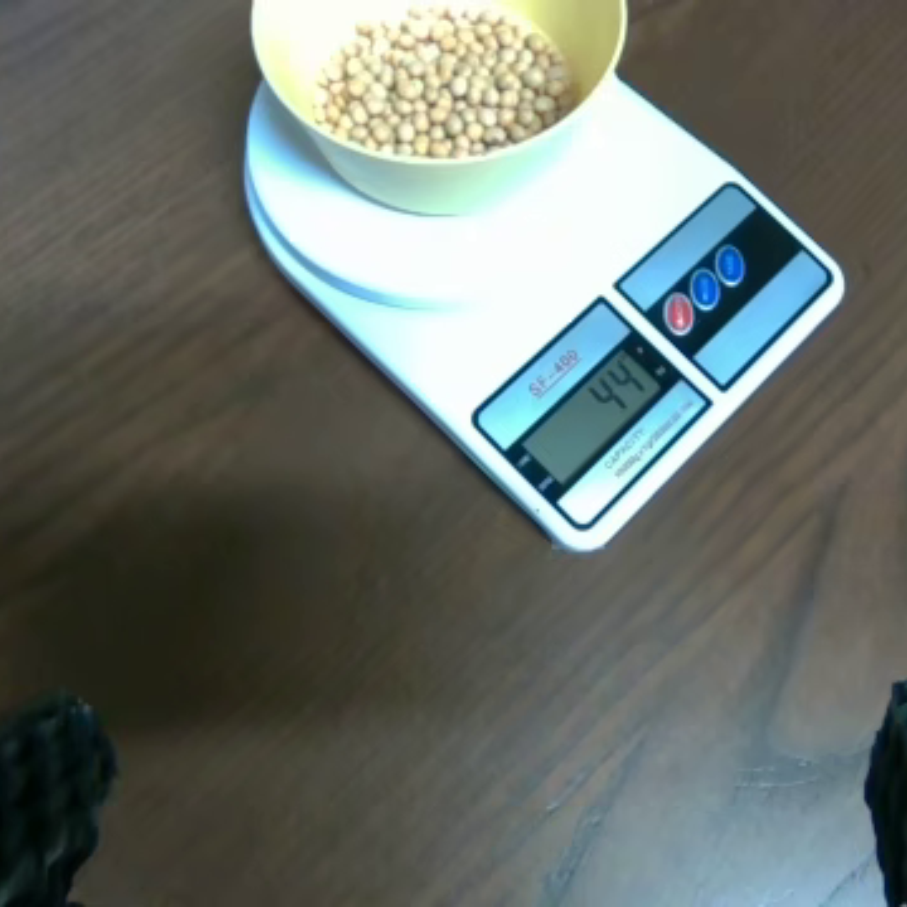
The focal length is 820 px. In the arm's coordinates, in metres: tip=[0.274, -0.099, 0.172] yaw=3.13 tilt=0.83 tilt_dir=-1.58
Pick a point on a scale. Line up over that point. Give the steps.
Scale: at (583, 316)
Where the gripper would land: (495, 764)
Error right in the picture ≈ 0.030 m
Error up in the picture ≈ 0.149 m
Picture right, in the arm's axes = (cos(yaw), sin(yaw)) = (cos(3.13), sin(3.13)) = (-1.000, 0.012)
Picture up, in the arm's axes = (-sin(yaw), cos(yaw)) = (-0.012, -1.000)
Move = error right * picture right + error up * picture up = 0.030 * (-1.000, 0.012) + 0.149 * (-0.012, -1.000) = (-0.032, -0.149) m
Goal = tip + move = (0.274, -0.099) + (-0.032, -0.149) = (0.242, -0.248) m
Distance to move = sqrt((-0.032)^2 + (-0.149)^2) = 0.152 m
Lined up already (within 0.02 m)? 0.152 >= 0.02, so no
